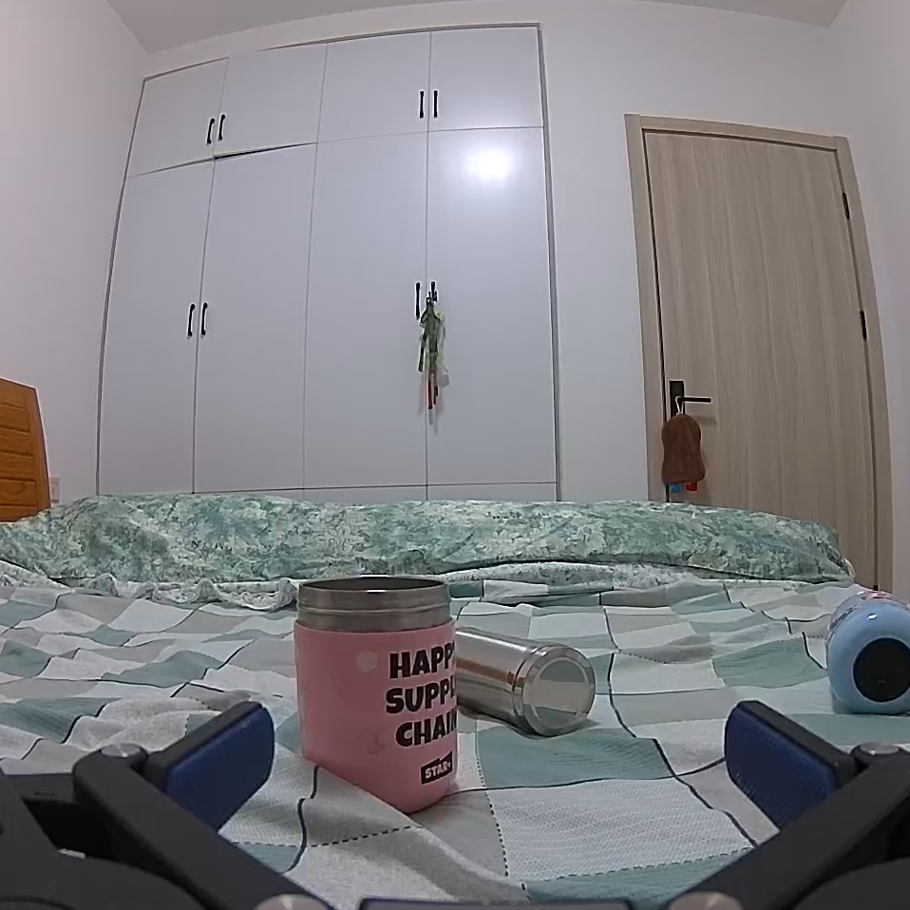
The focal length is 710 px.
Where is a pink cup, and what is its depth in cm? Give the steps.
Pixel: (374, 654)
Endpoints: (297, 698), (455, 691)
Span in pixels = √((455 − 297)² + (698 − 691)²) = 158 px
Actual span ≈ 7.8 cm
Distance from the camera = focal length × actual span ÷ span in pixels = 710 × 7.8 ÷ 158 = 35.1 cm
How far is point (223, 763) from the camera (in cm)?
11.8
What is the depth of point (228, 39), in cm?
236.2
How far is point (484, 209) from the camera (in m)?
2.350
